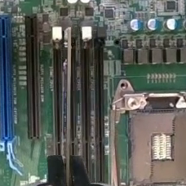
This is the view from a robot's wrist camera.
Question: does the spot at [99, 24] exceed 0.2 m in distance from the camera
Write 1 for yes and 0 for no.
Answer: 1

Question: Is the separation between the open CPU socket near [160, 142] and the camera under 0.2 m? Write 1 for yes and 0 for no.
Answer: 0

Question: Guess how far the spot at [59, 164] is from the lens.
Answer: 0.141 m

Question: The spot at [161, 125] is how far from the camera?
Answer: 0.251 m

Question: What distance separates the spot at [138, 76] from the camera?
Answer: 0.246 m

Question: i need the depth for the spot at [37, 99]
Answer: 0.231 m

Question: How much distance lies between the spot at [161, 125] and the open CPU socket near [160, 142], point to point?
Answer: 0.013 m

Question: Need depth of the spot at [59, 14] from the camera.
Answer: 0.233 m

